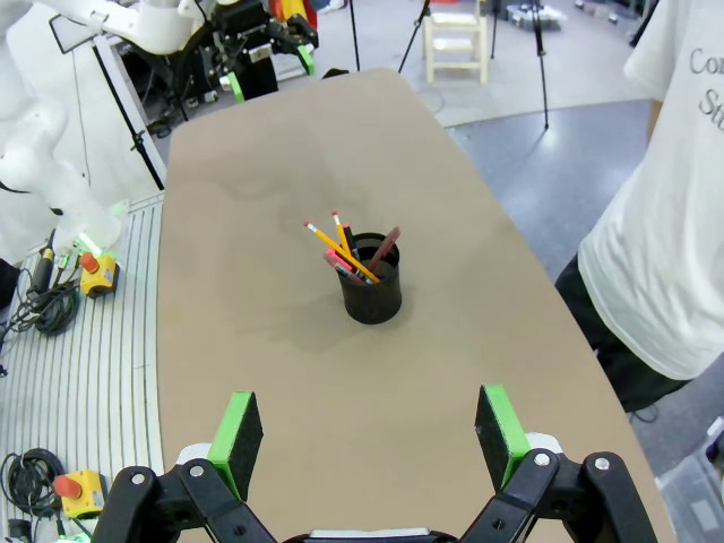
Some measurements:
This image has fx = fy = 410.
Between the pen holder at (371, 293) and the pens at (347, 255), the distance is 5.6 centimeters.
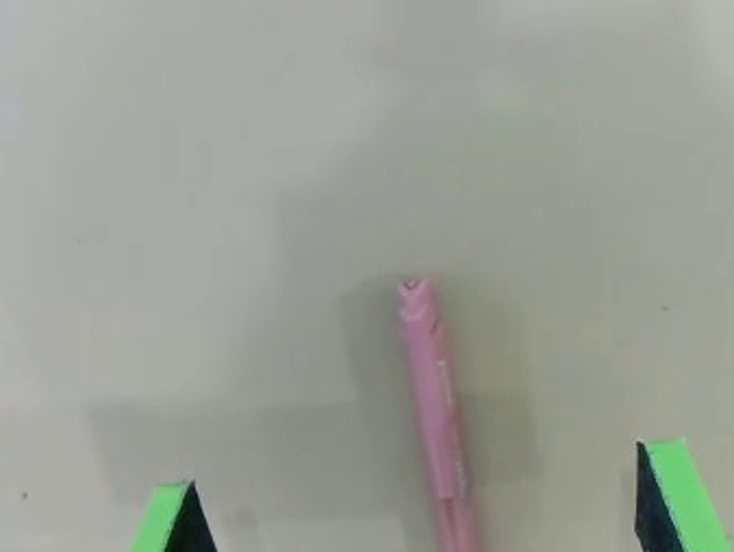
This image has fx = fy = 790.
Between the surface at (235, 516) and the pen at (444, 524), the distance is 5.1 centimeters.
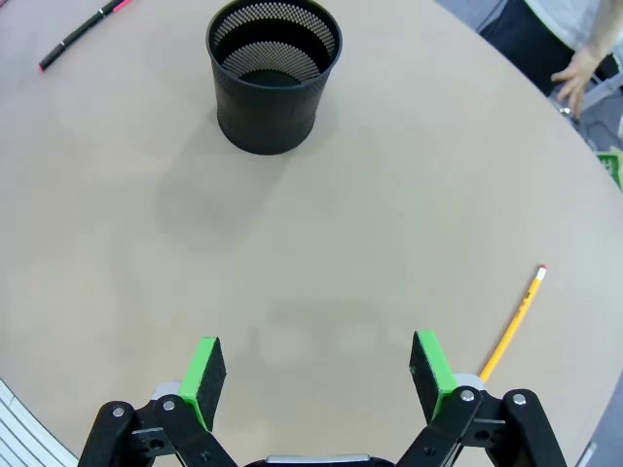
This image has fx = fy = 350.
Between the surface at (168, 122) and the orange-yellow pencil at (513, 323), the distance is 35.6 centimeters.
